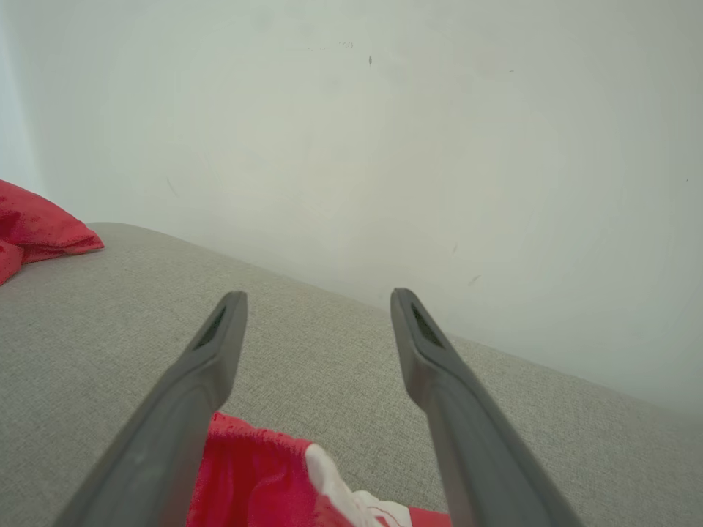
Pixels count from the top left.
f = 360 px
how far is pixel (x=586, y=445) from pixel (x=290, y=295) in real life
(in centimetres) 27.6
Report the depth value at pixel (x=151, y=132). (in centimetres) 64.5
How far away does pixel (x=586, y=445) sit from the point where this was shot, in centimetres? 25.0
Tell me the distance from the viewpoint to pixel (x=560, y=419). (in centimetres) 27.1
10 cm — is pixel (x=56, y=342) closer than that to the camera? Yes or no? No.
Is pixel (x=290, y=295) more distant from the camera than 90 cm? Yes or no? No.
